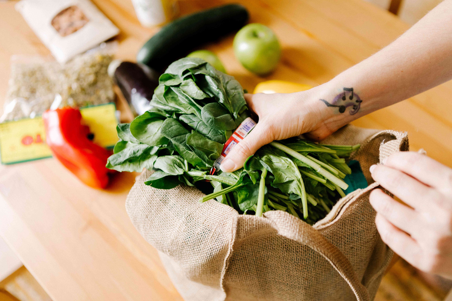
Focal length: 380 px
Prompt: Compute the depth of the yellow bell pepper at pixel column 280, row 87 in camera coordinates. Measure in centimetres. Answer in JSON.
Response: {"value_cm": 54.7}

Prompt: Please report the distance between the lens and the green leafy vegetable at pixel column 202, row 140. Measure in centimetres. Answer in JSON.
Response: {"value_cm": 40.1}

Prompt: Tell me which of the green zucchini at pixel column 190, row 34 and the red bell pepper at pixel column 76, row 146 sits nearer to the lens. Answer in JSON.
Response: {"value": "red bell pepper"}

Prompt: is the camera less than 80 centimeters away from the dark purple eggplant at pixel column 135, row 84
Answer in JSON.
Response: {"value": true}

Prompt: Judge whether point column 182, row 111 lies more than 80 centimeters away from the camera. Answer in JSON.
Response: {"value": false}

